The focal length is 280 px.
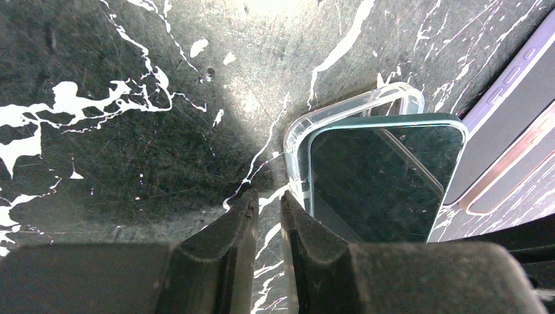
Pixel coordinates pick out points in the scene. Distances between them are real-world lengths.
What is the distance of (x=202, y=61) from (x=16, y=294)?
84 mm

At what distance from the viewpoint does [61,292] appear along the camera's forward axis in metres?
0.03

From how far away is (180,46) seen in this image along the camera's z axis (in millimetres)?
93

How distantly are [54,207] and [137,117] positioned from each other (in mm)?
49

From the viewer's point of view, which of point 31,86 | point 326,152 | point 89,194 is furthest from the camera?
point 326,152

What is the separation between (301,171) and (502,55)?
0.480 ft

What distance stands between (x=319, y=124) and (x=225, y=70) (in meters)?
0.05

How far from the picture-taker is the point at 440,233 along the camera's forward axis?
1.048 feet

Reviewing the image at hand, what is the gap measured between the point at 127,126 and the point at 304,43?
0.241 feet

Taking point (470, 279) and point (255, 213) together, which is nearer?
point (470, 279)

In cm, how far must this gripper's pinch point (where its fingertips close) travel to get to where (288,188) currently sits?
1.5

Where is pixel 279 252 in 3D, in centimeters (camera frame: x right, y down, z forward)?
(0.5, 6.4, 19.5)

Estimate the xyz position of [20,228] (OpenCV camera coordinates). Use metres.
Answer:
(-0.096, 0.026, 0.107)

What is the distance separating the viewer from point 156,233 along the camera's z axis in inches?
5.39

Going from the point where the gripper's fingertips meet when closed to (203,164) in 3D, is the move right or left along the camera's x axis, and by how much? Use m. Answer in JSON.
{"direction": "left", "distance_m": 0.028}

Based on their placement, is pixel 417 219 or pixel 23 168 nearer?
pixel 23 168

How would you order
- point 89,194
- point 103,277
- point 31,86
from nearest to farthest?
1. point 103,277
2. point 31,86
3. point 89,194

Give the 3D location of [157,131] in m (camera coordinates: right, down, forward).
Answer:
(-0.044, -0.011, 0.107)

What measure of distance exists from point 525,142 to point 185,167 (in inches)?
11.30

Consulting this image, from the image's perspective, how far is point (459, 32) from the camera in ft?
0.47

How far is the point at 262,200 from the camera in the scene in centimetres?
15.5

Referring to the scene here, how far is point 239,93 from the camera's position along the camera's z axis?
0.11m

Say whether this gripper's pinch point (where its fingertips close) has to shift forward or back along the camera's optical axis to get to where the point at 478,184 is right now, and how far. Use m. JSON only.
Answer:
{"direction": "forward", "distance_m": 0.117}

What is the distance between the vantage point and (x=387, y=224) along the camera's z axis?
0.531 feet

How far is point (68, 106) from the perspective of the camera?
8.9cm

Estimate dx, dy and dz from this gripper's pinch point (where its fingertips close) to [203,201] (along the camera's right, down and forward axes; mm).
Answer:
(-31, 3, -12)

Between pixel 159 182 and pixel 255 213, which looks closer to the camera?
pixel 159 182
